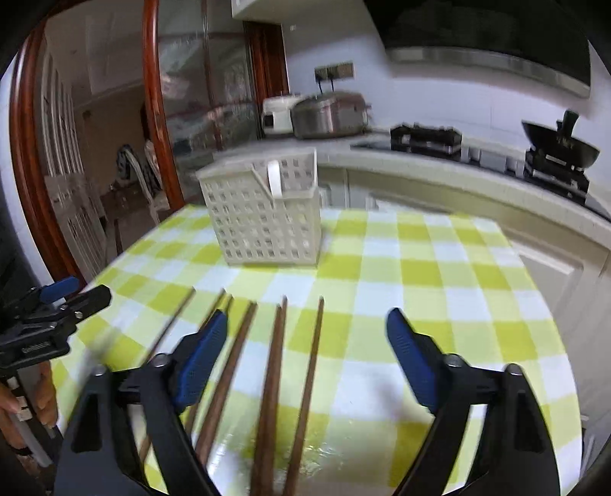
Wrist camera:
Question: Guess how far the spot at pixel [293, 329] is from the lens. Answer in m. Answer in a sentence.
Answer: From the lens, the spot at pixel [293, 329] is about 0.241 m away.

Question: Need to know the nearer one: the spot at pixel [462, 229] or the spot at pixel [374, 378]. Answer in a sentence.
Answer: Out of the spot at pixel [462, 229] and the spot at pixel [374, 378], closest to the camera is the spot at pixel [374, 378].

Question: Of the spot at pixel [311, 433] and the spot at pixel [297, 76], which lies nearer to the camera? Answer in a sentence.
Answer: Of the spot at pixel [297, 76] and the spot at pixel [311, 433], the one nearer the lens is the spot at pixel [311, 433].

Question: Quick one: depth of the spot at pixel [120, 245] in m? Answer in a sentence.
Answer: The scene depth at the spot at pixel [120, 245] is 2.327 m.

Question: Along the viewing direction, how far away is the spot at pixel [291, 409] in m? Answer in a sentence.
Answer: The depth of the spot at pixel [291, 409] is 0.165 m.

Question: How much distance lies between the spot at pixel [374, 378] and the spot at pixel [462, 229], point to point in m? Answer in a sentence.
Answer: The vector from the spot at pixel [374, 378] to the spot at pixel [462, 229] has a length of 0.341 m.

